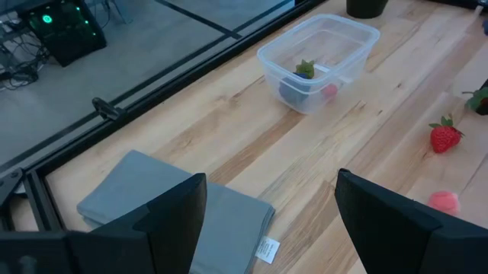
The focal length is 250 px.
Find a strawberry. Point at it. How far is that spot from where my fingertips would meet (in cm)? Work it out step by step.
Where the fingertips would meet: at (269, 182), depth ≈ 11.0 cm
Strawberry: at (446, 135), depth ≈ 31.9 cm
Forward = object depth - fingertip depth = 31.9 - 11.0 = 20.9 cm
Right of the fingertips ≈ 25.2 cm
Down from the fingertips ≈ -2.4 cm
Straight-line distance = sqrt(forward^2 + right^2 + down^2) = sqrt(20.9^2 + 25.2^2 + (-2.4)^2) = 32.8 cm
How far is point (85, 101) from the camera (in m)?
1.938
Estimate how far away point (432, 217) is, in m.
0.064
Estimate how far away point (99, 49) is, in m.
2.432
